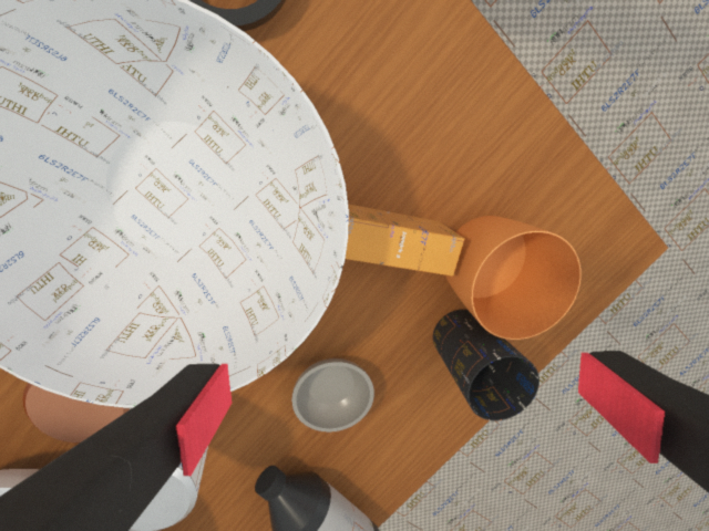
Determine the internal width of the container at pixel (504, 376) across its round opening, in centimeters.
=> 6
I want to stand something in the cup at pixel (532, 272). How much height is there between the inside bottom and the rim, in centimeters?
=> 8
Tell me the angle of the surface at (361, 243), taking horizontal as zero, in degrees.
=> 0
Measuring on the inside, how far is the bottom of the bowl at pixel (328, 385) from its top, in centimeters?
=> 2
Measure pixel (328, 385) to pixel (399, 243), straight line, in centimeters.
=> 18
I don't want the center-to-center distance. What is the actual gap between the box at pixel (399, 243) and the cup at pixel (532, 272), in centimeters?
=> 1
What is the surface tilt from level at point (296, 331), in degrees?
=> 86
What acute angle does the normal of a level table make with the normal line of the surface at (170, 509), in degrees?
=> 0
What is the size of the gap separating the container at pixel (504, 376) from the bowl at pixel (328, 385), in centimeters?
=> 7
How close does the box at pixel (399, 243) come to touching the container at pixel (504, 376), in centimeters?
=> 7
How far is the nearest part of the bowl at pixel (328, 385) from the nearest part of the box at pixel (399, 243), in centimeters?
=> 11
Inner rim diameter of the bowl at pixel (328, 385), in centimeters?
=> 7
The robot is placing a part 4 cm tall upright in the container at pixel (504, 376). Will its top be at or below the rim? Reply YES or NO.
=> YES
